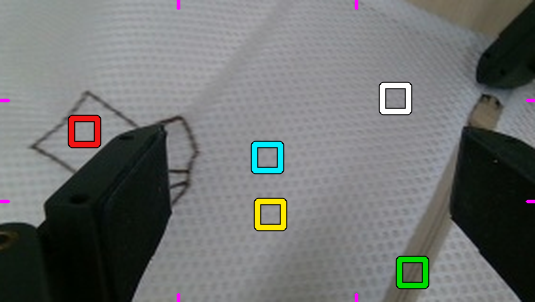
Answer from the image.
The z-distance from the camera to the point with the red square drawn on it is one hundred seventy-seven millimetres.
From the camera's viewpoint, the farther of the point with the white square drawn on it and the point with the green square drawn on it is the point with the white square drawn on it.
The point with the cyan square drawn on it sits one hundred seventy-three millimetres from the camera.
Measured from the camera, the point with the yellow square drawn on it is one hundred sixty-two millimetres away.
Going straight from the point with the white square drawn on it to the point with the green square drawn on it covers seventy-eight millimetres.
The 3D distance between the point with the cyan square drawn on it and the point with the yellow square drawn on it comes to twenty-five millimetres.
